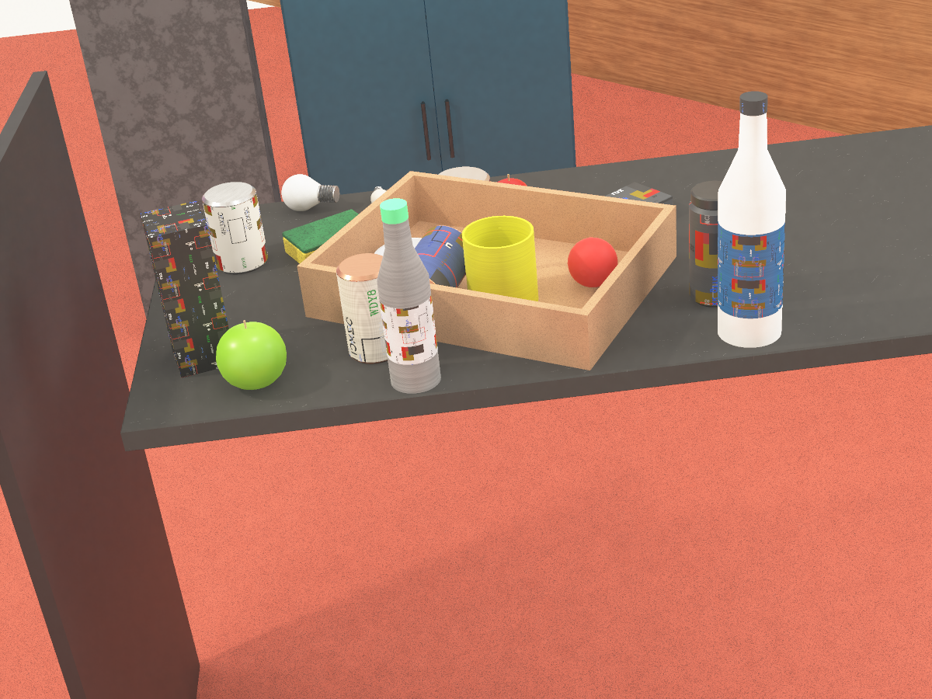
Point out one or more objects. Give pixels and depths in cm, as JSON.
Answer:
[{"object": "bottle", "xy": [751, 236], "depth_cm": 157.6}]

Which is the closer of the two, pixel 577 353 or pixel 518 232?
pixel 577 353

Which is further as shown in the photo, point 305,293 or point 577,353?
point 305,293

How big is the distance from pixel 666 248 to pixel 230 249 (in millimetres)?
592

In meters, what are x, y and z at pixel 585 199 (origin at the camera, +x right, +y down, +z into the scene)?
(0.160, -0.201, 1.870)

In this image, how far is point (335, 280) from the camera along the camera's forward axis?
175.6 centimetres

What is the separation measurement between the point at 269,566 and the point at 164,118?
3.834 feet

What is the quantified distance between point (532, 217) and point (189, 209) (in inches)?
19.53

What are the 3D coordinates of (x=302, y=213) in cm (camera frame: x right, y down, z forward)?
(-24.4, -20.3, 208.2)

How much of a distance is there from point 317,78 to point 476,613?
4.813 ft

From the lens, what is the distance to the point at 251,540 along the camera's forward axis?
2.916 m

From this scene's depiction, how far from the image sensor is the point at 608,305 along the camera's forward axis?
5.448 ft

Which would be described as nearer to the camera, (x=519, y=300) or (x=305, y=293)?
(x=519, y=300)

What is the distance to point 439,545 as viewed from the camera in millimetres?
2847

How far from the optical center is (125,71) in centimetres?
328.5

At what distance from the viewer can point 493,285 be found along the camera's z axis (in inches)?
68.33

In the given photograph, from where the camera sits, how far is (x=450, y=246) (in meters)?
1.772

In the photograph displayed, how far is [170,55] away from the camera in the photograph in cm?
327.4
